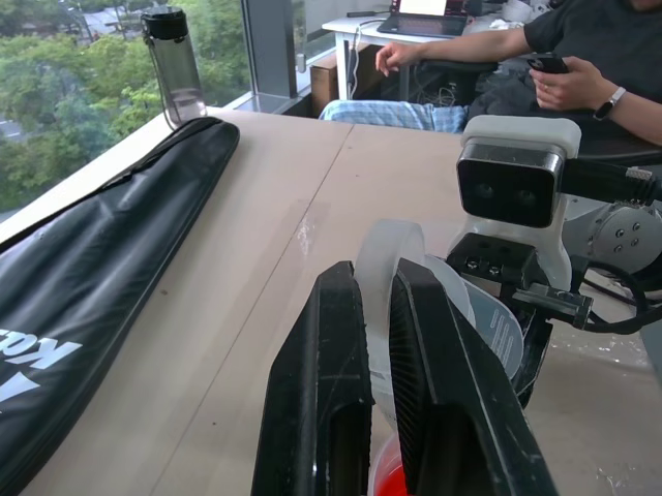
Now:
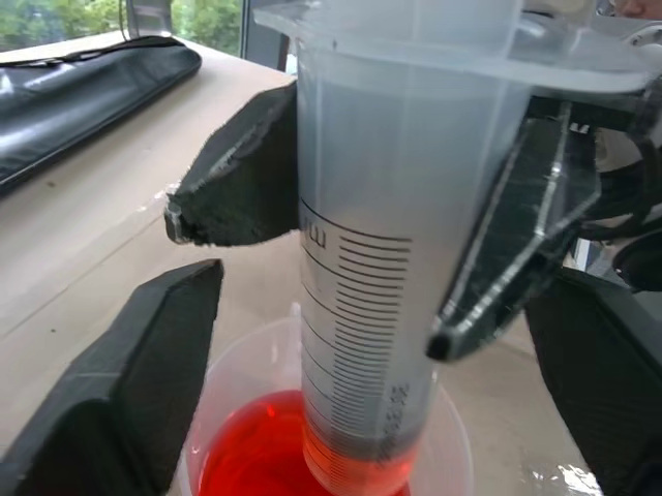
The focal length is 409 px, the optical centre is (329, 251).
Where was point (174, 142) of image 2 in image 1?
[248, 228]
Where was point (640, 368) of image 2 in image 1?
on the gripper
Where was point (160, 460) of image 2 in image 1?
on the gripper
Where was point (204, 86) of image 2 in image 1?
[249, 157]
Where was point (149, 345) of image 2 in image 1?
on the gripper
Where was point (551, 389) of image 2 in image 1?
on the gripper
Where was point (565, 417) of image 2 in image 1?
on the gripper
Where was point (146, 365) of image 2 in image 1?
on the gripper
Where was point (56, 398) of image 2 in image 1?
on the gripper
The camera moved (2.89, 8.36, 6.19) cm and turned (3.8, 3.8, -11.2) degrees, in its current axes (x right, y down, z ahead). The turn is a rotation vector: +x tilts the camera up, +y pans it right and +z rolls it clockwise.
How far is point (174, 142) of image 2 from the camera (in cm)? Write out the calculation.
Match in image 1: (248, 228)
Lens distortion: small
With the camera's turn undone = (248, 228) rotated by (-3.8, -3.8, 11.2) degrees = (223, 237)
Parallax in y = 237 - 142 = 95 px
Pixels from centre = 237 - 251 = -14 px
Depth = (focal length * move down - pixels from centre * move ahead) / parallax = (409 * 8.36 - (-14) * 6.19) / 95 = (3419.24 - (-86.66)) / 95 = 3505.9 / 95 = 36.9 cm
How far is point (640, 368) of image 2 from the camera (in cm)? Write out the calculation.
Match in image 1: it moves with the camera, so can't triangulate
Estimated depth: about 6.1 cm
